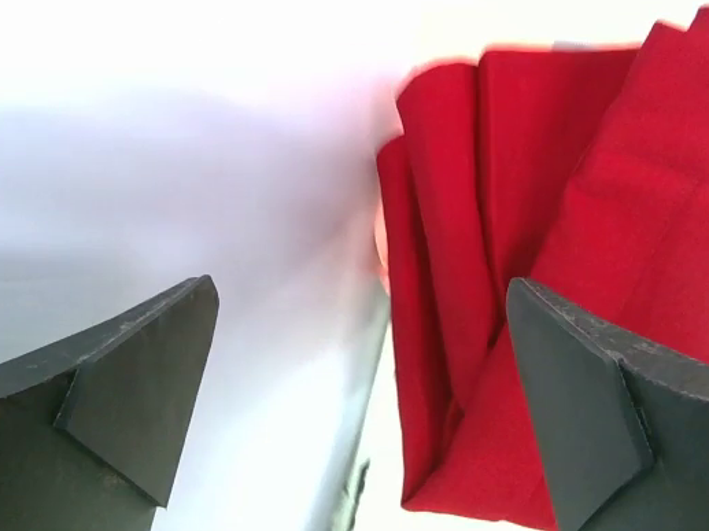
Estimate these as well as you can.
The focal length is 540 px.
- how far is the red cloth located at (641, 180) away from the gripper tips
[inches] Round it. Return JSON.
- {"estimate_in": 5}
